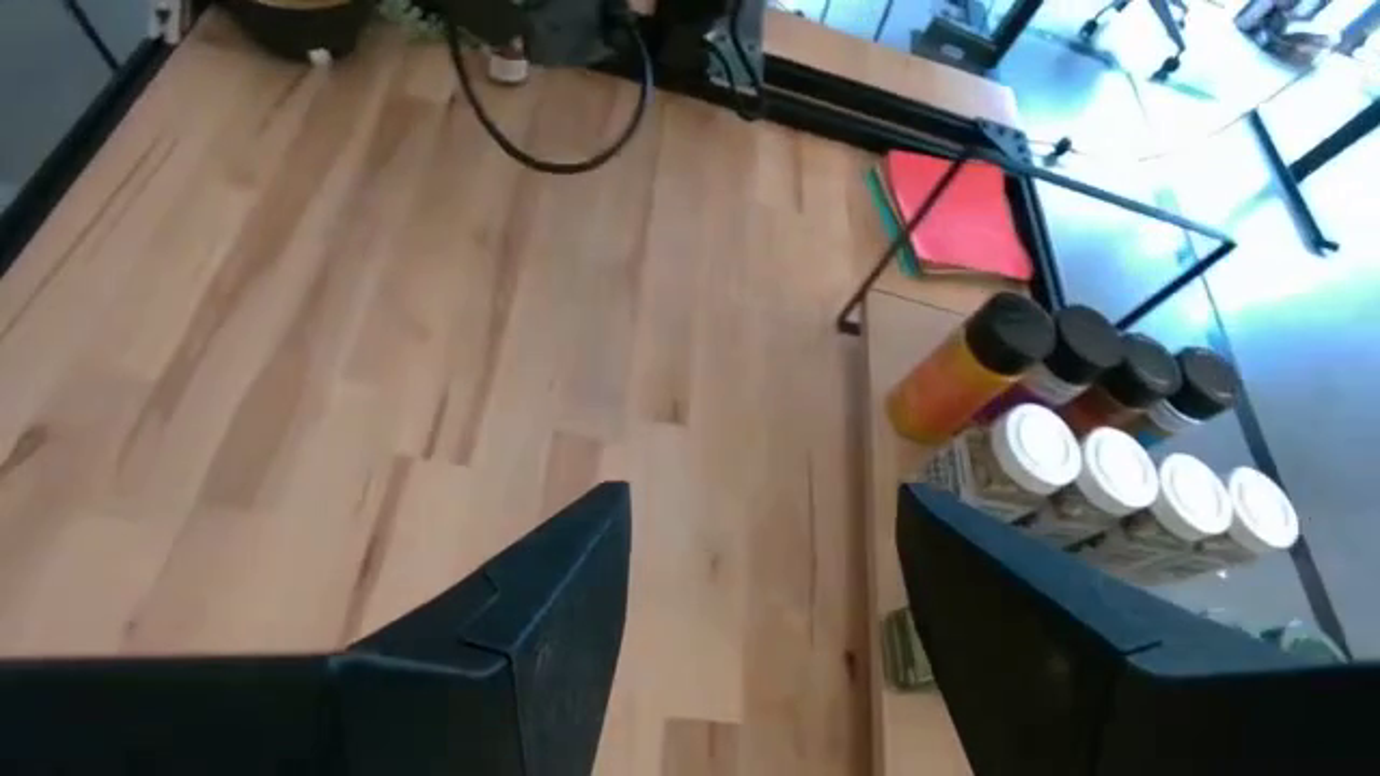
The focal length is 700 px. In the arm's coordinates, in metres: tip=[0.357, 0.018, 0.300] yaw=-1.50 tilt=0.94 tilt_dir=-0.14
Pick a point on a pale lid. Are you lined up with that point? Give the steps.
Pale lid: at (1038, 453)
Spot straight below the gripper: (555, 729)
Offset right in the picture ~ 0.209 m
Offset up in the picture ~ 0.117 m
Picture right, in the arm's axes = (cos(yaw), sin(yaw)) = (cos(-1.50), sin(-1.50)) = (0.071, -0.997)
Picture up, in the arm's axes = (-sin(yaw), cos(yaw)) = (0.997, 0.071)
Move = offset right * picture right + offset up * picture up = 0.209 * (0.071, -0.997) + 0.117 * (0.997, 0.071) = (0.131, -0.200) m
Target = tip + move = (0.357, 0.018) + (0.131, -0.200) = (0.488, -0.182) m
Distance to move = sqrt(0.131**2 + (-0.200)**2) = 0.239 m
Lined up (within 0.02 m)? 0.239 >= 0.02, so no
